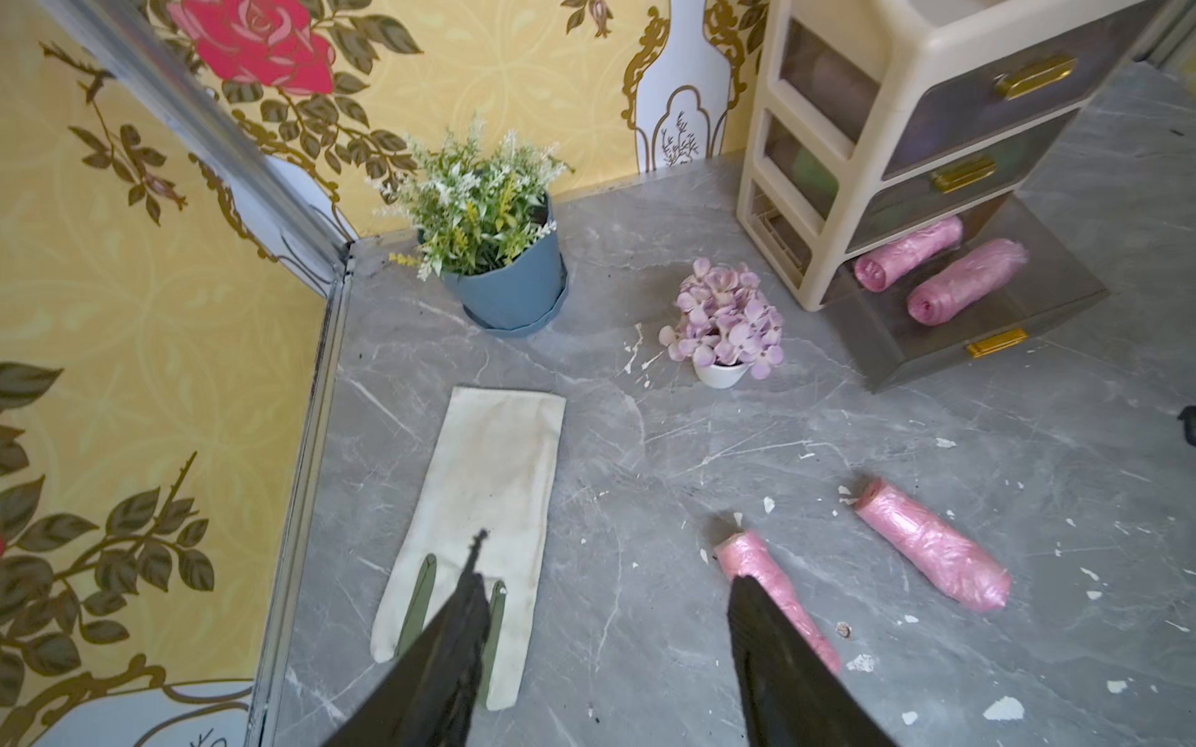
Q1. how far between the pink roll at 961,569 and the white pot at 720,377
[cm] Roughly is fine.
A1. 22 cm or so.

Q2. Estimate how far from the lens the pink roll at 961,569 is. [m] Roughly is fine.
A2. Close to 0.30 m.

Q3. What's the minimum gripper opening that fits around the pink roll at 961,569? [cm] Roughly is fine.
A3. Close to 4 cm.

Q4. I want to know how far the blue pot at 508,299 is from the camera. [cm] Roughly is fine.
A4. Approximately 42 cm.

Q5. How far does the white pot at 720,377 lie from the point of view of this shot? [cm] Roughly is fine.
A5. About 40 cm.

